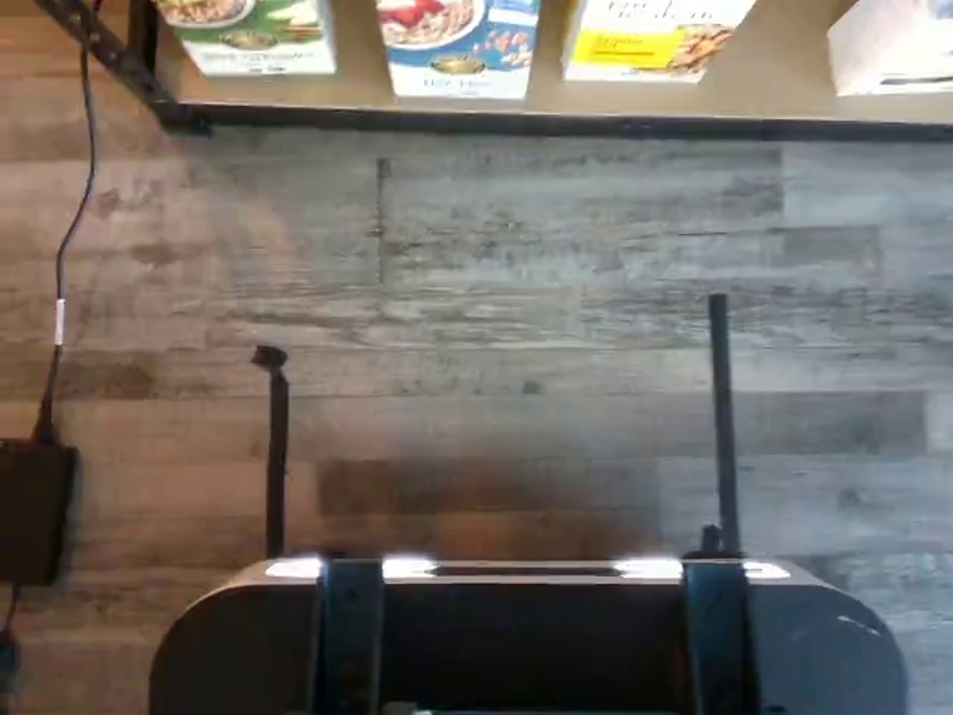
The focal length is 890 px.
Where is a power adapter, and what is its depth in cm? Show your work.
Pixel: (37, 472)
Edges: (39, 444), (39, 584)
Size in the image = 584 - 444 = 140 px
Real size ≈ 13.9 cm
Distance = focal length * real size / size in the image = 890 * 13.9 / 140 = 88.4 cm
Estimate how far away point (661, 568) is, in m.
0.630
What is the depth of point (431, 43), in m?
0.743
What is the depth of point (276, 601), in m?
0.589
